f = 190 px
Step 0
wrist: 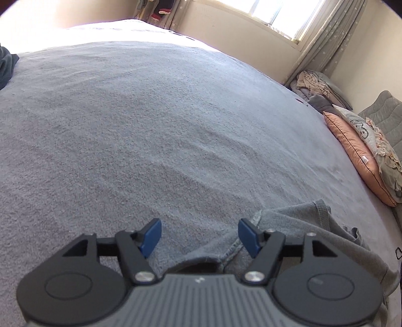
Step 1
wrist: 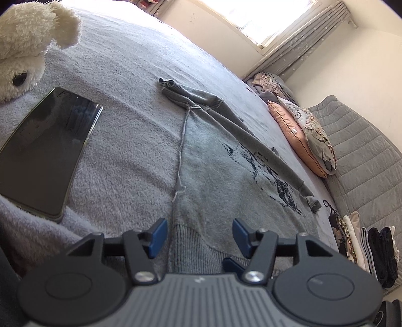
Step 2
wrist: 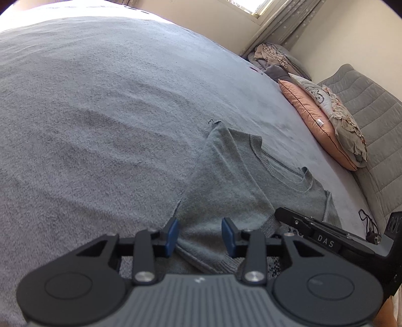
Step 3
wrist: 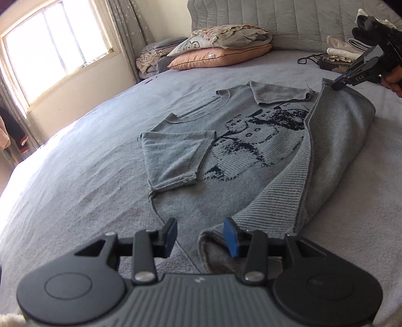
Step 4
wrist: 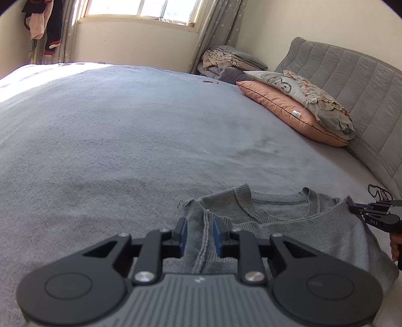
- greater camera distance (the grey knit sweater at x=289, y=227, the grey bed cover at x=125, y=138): The grey bed cover.
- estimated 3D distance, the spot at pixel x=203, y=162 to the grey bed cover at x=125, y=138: 16 cm.
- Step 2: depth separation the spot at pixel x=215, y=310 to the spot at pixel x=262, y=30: 159 cm.
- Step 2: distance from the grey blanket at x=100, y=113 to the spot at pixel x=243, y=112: 35 cm.
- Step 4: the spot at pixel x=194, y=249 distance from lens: 19 cm.
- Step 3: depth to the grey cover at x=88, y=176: 41 cm.
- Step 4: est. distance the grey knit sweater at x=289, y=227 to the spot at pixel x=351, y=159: 82 cm.
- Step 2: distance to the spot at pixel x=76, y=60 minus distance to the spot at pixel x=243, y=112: -20 cm.
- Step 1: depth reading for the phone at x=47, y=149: 13 cm.
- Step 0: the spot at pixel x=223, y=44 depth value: 189 cm.
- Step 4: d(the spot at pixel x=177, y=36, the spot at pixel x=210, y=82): 128 cm.
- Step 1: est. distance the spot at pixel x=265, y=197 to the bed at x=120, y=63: 40 cm.
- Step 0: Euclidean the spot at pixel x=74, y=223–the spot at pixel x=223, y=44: 245 cm.
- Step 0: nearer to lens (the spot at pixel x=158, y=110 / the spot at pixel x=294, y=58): The spot at pixel x=158, y=110.
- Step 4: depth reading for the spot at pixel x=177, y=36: 177 cm.
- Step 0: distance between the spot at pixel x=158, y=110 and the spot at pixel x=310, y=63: 239 cm.
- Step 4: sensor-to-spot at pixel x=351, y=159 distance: 73 cm.
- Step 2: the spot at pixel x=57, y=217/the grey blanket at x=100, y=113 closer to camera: The spot at pixel x=57, y=217.
